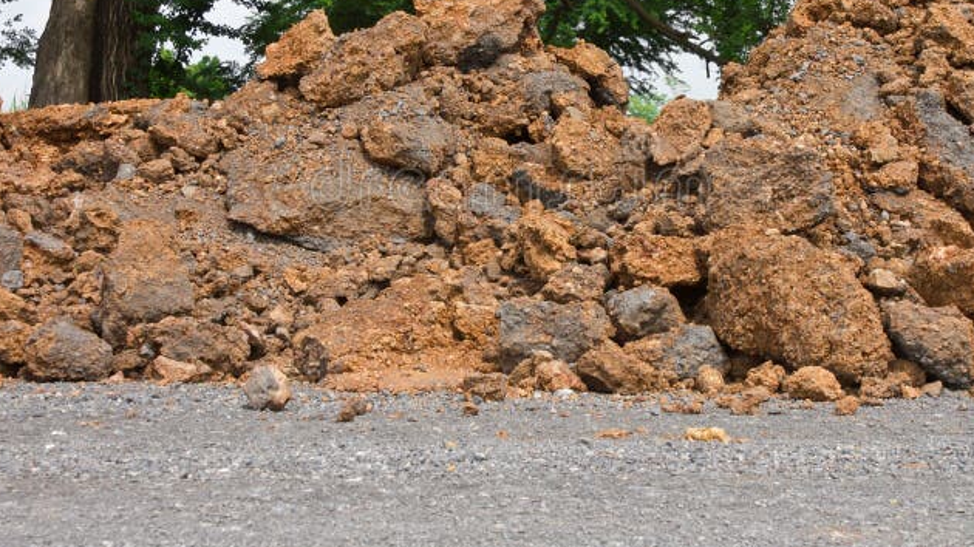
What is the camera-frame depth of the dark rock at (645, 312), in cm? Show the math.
Opposite edges: (610, 318), (678, 300)
Real size across the line of sight ≈ 33.2 cm
Size in pixels = sqrt((678 - 610)^2 + (318 - 300)^2) = 70 px
Focal length ≈ 1220 px
Depth = focal length * real size / size in pixels = 1220 * 33.2 / 70 = 578.6 cm
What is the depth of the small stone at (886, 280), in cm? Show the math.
Opposite edges: (864, 278), (908, 287)
Real size across the line of sight ≈ 21.6 cm
Size in pixels = sqrt((908 - 864)^2 + (287 - 278)^2) = 45 px
Depth = focal length * real size / size in pixels = 1220 * 21.6 / 45 = 585.6 cm
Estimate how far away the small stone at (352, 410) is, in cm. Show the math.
Opposite edges: (336, 419), (371, 401)
Real size across the line of sight ≈ 16.2 cm
Size in pixels = sqrt((371 - 336)^2 + (419 - 401)^2) = 39 px
Depth = focal length * real size / size in pixels = 1220 * 16.2 / 39 = 506.8 cm
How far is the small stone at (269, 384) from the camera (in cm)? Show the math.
Opposite edges: (241, 387), (291, 387)
Real size across the line of sight ≈ 21.0 cm
Size in pixels = 291 - 241 = 50 px
Depth = focal length * real size / size in pixels = 1220 * 21.0 / 50 = 512.4 cm
